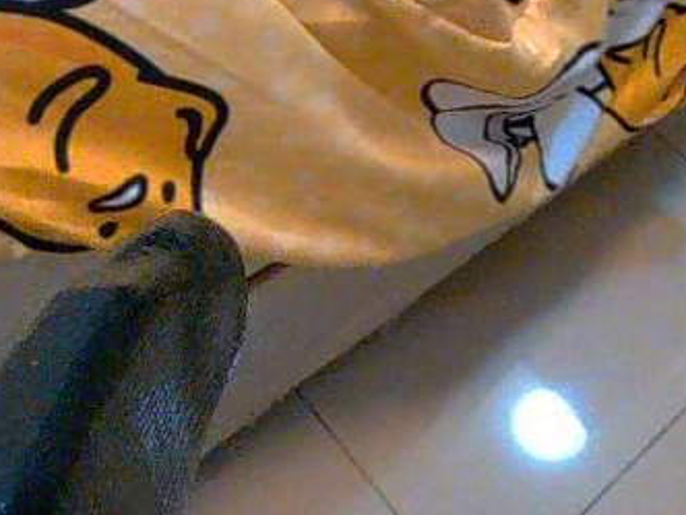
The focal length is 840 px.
Q: Where along the depth axis is the point at column 352, row 152, counting from the camera, in inches? Number only.
A: 16.6
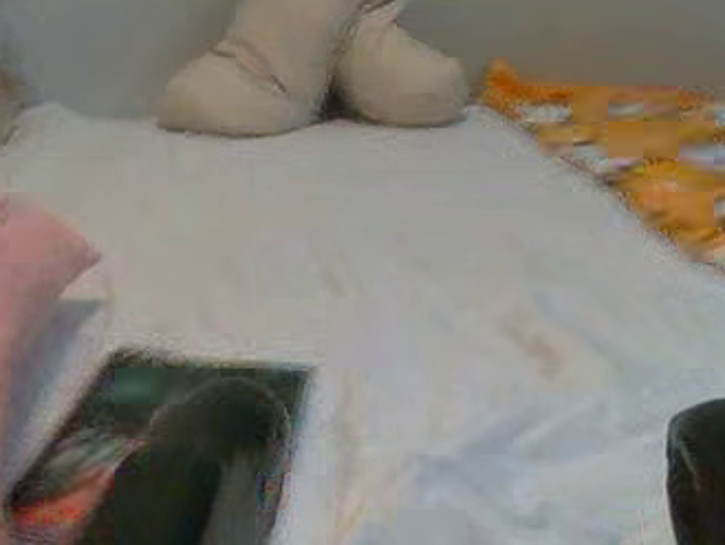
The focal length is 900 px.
Q: Where along the depth axis is the point at column 695, row 151, counting from the camera, in inches? Number only.
A: 48.7
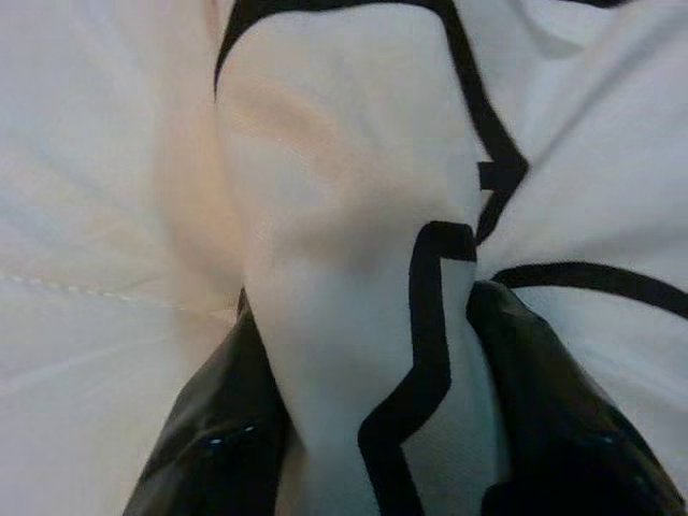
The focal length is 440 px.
Q: Where along the depth axis is the point at column 106, row 297, counting from the camera, in inches? Number only.
A: 4.1
